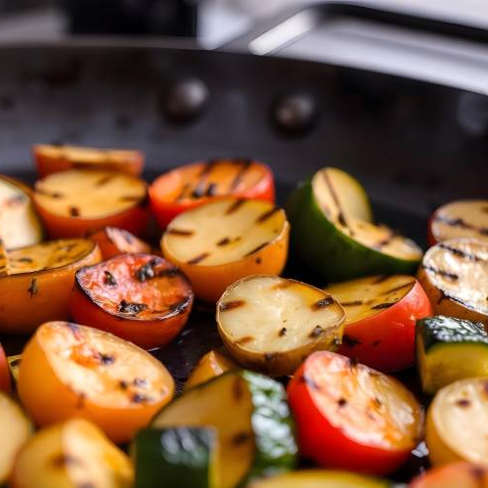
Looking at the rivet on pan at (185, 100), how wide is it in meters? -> 0.019
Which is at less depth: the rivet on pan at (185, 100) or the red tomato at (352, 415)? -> red tomato
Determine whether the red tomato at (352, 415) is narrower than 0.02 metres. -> no
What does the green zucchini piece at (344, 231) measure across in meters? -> 0.034
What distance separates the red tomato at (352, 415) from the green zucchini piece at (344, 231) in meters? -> 0.106
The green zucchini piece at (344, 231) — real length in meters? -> 0.054
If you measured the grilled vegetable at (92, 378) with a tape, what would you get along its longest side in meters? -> 0.046
